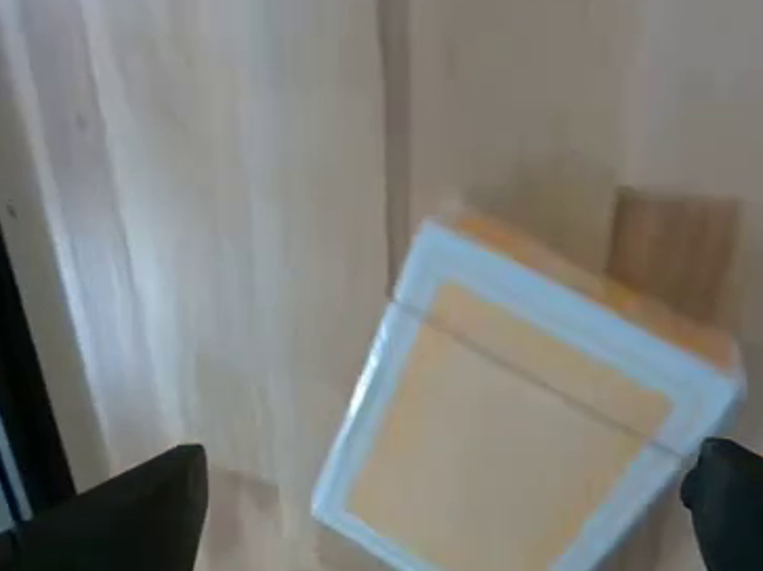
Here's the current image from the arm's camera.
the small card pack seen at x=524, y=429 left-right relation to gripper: Right.
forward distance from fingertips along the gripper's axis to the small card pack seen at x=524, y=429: 3.3 centimeters.
